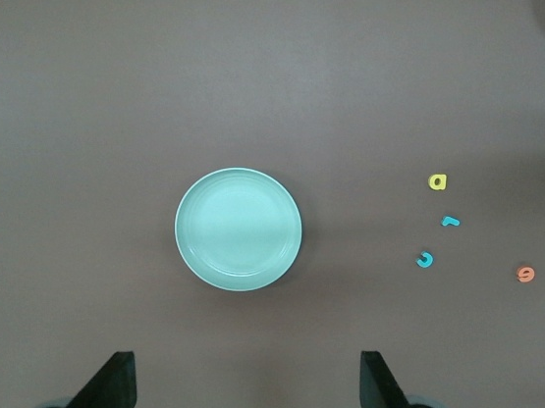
<question>Please determine how far apart pixel [82, 165] and pixel [480, 92] are. Report lengths in cm.</question>
<answer>62.5</answer>
<question>Estimate how far from the lens pixel [319, 159] is. Report lengths in cm.</question>
<answer>59.6</answer>
<question>What is the true 3D distance from pixel [360, 343] to pixel [489, 375]? Report lengths in cm.</question>
<answer>23.4</answer>
<question>Give me the range from the camera to pixel [489, 375]. Report lengths in cm.</question>
<answer>64.6</answer>
<question>More than 40 cm between the camera and pixel [360, 343]? True or false?</question>
<answer>True</answer>
<question>Give the depth of pixel [82, 165] relative to the camera. Report lengths in cm.</question>
<answer>60.5</answer>
